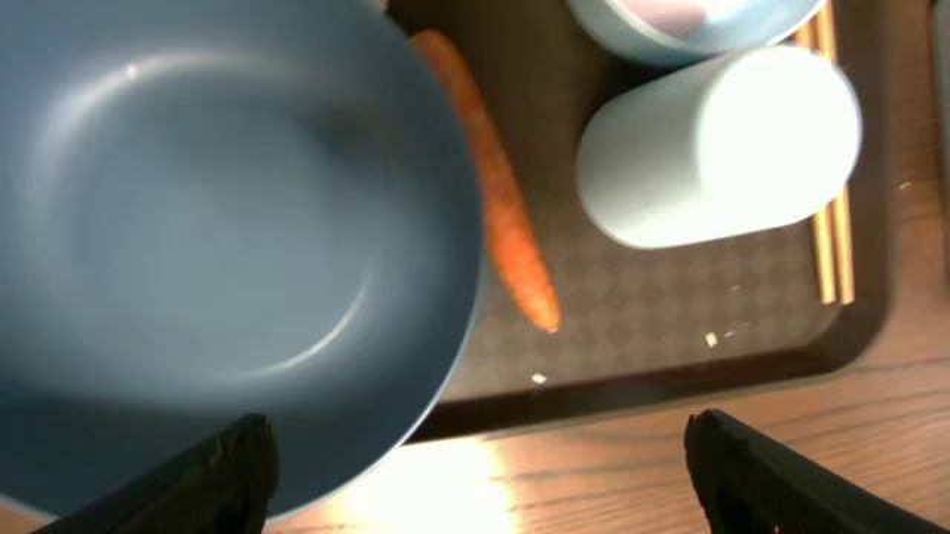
Q: am i left of the black tray seen at column 628, row 358
Answer yes or no.
A: yes
Q: camera to the black tray seen at column 628, row 358 distance pls
In cm, please. Leave out the unit.
A: 23.3
